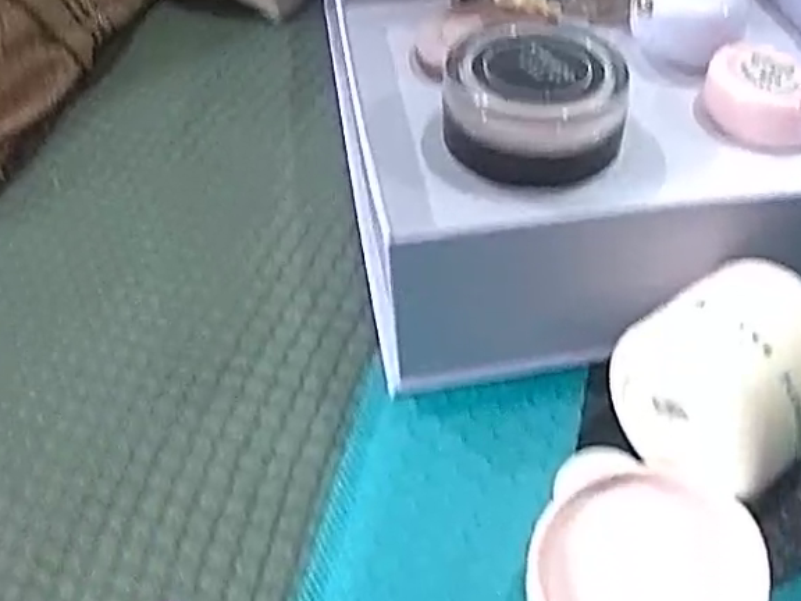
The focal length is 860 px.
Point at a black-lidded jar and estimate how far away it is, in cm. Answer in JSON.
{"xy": [530, 99], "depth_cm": 26.9}
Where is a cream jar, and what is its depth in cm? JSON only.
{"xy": [729, 372], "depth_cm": 18.8}
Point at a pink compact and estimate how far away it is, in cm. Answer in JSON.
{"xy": [648, 579], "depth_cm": 19.4}
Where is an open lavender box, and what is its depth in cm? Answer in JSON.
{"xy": [669, 262], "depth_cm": 22.1}
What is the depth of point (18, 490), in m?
0.217
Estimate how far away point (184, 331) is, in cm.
25.4
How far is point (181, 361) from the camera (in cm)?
24.7
